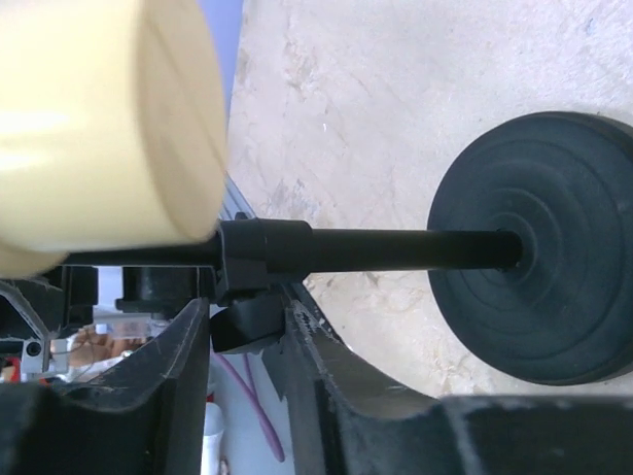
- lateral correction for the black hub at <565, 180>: Right
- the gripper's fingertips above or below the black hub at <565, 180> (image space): Below
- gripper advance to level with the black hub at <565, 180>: 5.1 cm
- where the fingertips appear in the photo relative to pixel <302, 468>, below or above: Above
